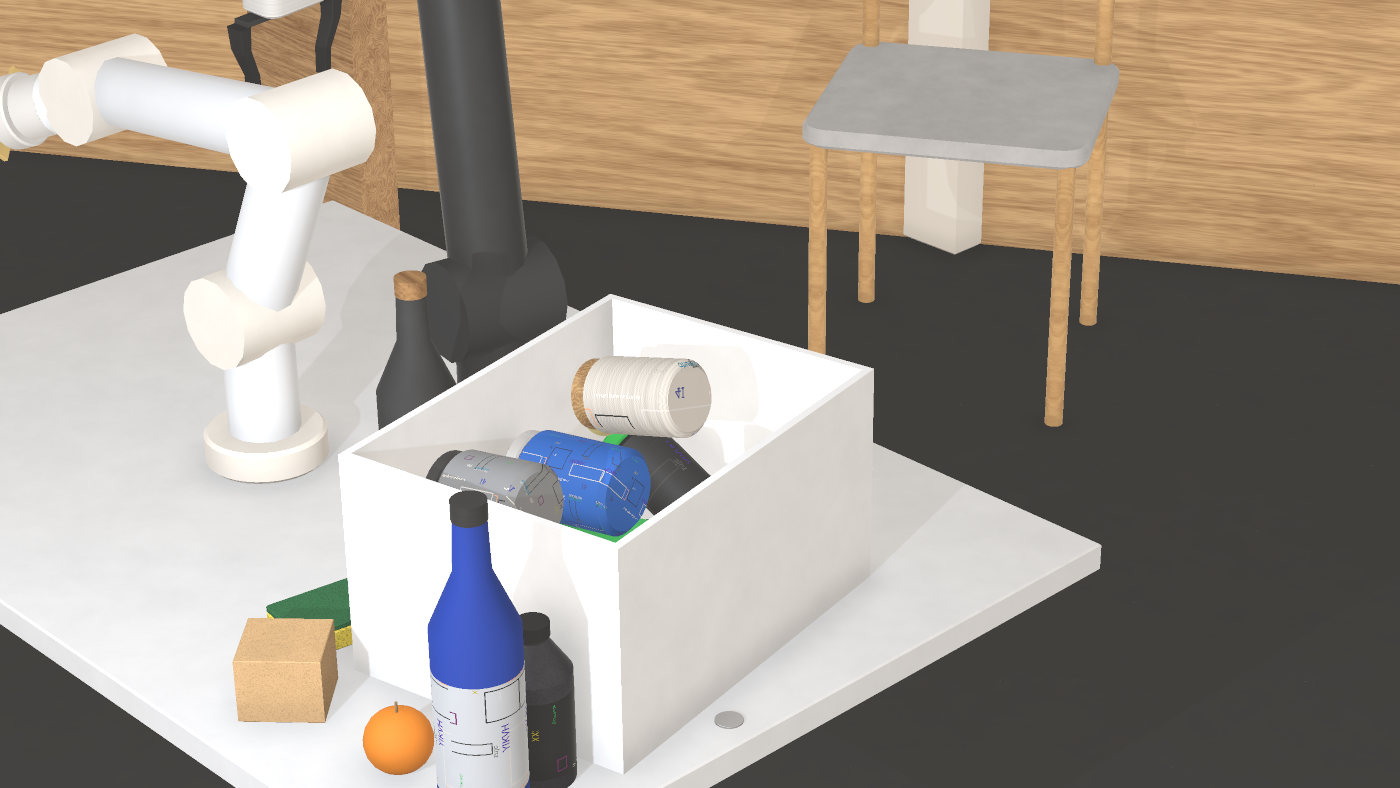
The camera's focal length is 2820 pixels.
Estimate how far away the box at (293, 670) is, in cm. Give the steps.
True span ≈ 9.3 cm
Edge pixels: (233, 670), (337, 670)
Span in the image = 337 - 233 = 104 px
Depth = focal length × true span / span in the image = 2820 × 9.3 / 104 = 252.2 cm
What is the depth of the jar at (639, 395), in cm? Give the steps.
True span ≈ 13.3 cm
Edge pixels: (571, 393), (711, 399)
Span in the image = √((711 - 571)² + (399 - 393)²) = 140 px
Depth = focal length × true span / span in the image = 2820 × 13.3 / 140 = 267.9 cm
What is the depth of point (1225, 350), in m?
4.636
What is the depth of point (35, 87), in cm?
303.8
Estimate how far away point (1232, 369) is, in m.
4.573
